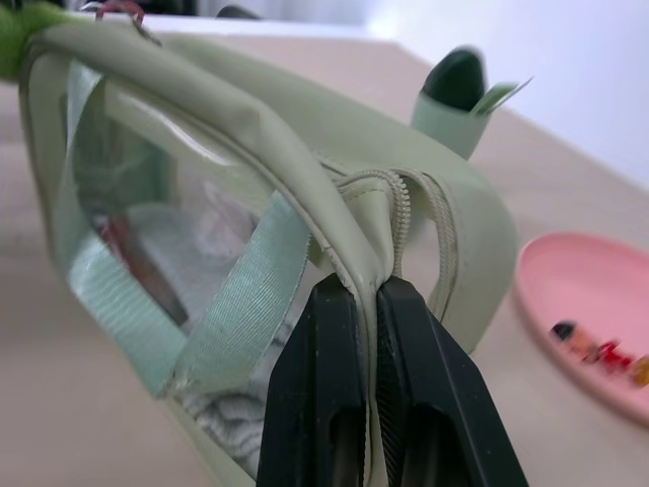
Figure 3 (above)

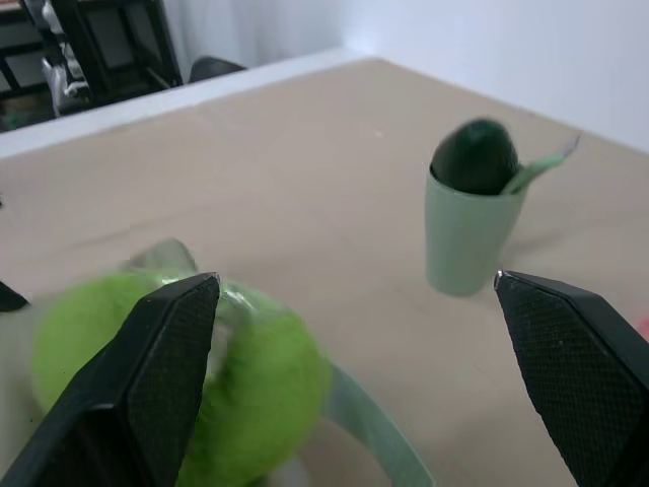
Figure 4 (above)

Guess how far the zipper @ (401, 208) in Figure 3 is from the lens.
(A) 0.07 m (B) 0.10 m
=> B
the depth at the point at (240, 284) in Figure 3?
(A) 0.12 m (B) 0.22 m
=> A
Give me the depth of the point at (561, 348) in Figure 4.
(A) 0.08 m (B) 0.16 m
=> A
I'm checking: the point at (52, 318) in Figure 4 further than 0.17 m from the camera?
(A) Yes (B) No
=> B
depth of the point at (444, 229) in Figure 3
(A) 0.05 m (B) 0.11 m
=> B
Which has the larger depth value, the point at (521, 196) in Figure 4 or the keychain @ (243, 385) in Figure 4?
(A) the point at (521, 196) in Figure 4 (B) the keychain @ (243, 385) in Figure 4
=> A
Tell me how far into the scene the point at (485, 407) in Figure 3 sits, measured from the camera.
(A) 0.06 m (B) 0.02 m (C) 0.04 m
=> A
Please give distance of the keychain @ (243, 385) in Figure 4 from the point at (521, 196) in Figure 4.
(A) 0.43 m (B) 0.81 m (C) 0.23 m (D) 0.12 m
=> C
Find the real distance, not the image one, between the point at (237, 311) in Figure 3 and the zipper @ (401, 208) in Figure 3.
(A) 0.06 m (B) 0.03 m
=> A
